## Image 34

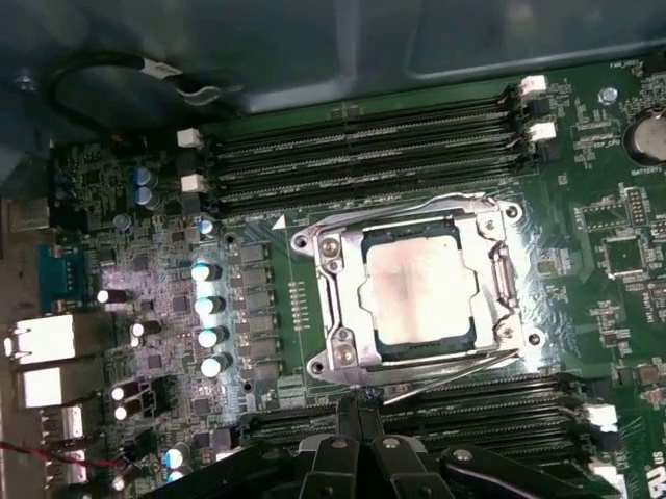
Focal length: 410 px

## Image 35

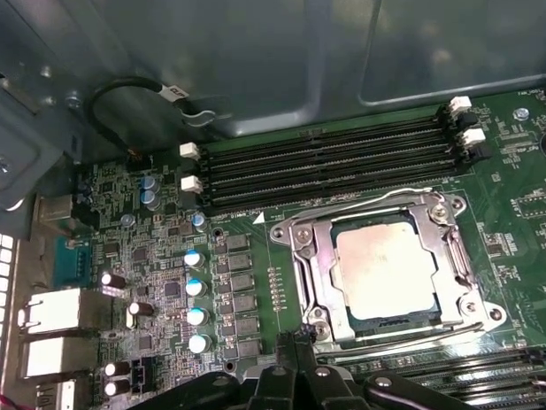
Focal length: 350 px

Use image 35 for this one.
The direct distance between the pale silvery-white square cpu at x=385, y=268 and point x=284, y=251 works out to 5.0 cm.
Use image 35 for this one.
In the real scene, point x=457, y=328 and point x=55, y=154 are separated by 19.8 cm, point to point.
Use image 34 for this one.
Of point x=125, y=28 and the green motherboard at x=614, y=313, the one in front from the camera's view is point x=125, y=28.
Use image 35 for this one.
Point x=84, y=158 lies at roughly 20.6 cm from the camera.
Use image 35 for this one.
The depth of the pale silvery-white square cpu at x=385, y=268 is 16.6 cm.
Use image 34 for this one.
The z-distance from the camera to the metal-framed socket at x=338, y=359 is 17.8 cm.
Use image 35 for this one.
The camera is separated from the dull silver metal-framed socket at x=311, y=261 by 17.4 cm.
